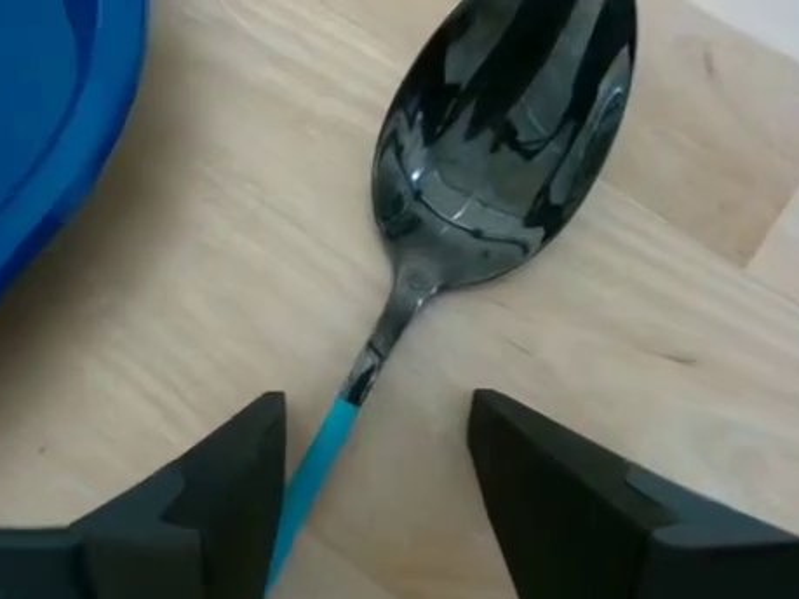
Needed: the hand-frame displacement taking the fingertips to the light-blue handle @ (303, 490).
Answer: left 14 millimetres, down 7 millimetres and back 15 millimetres
The spoon @ (481, 98): how far above or below the gripper axis, as the wrist camera sees it?
[A] down 57 millimetres
[B] up 57 millimetres
Answer: B
So how far away from us is the spoon @ (481, 98) in this picture?
[A] 143 millimetres
[B] 40 millimetres
[C] 94 millimetres
[D] 61 millimetres
Answer: C
Is the spoon @ (481, 98) further left than the gripper is?
[A] Yes
[B] No
Answer: B
